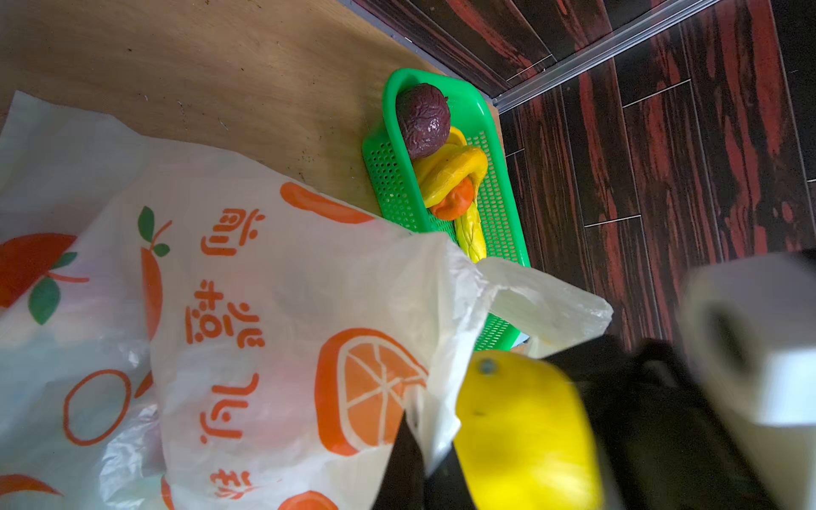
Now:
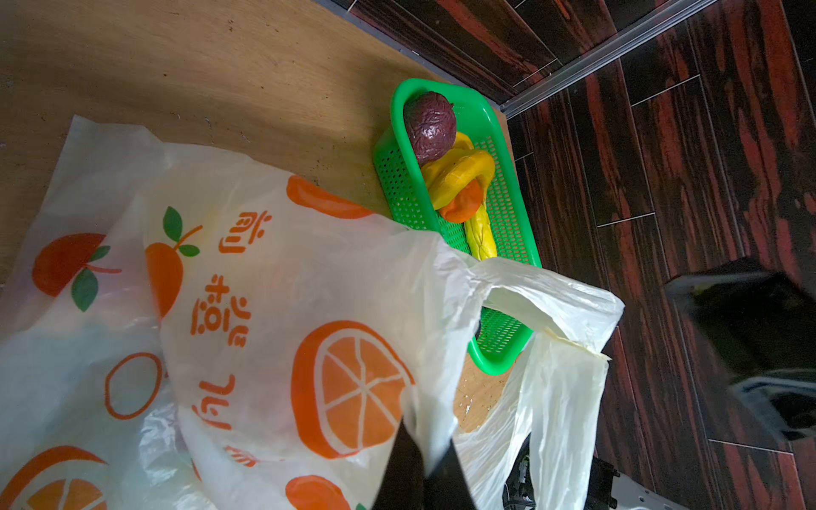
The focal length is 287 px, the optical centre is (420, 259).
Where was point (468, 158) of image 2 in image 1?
[461, 155]
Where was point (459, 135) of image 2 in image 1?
[453, 130]
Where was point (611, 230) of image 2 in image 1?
[598, 231]
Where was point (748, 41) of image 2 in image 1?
[738, 49]
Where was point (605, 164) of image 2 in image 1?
[595, 164]
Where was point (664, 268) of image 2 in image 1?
[647, 270]
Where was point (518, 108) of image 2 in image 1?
[510, 103]
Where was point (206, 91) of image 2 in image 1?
[178, 70]
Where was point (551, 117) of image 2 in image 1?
[543, 114]
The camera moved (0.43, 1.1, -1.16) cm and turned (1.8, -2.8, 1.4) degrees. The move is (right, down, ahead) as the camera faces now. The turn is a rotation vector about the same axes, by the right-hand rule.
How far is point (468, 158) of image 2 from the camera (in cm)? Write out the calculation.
Match in image 1: (461, 155)
Lens distortion: small
Corrected for the turn = (461, 155) rotated by (-1.8, 2.8, -1.4) degrees = (472, 163)
Shift in y = 163 - 158 = 5 px, too small to triangulate
Depth by eye ≈ 39.5 cm
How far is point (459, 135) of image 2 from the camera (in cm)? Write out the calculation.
Match in image 1: (453, 130)
Lens distortion: small
Corrected for the turn = (453, 130) rotated by (-1.8, 2.8, -1.4) degrees = (464, 139)
Shift in x = 464 - 459 = 5 px, too small to triangulate
Depth by eye ≈ 45.5 cm
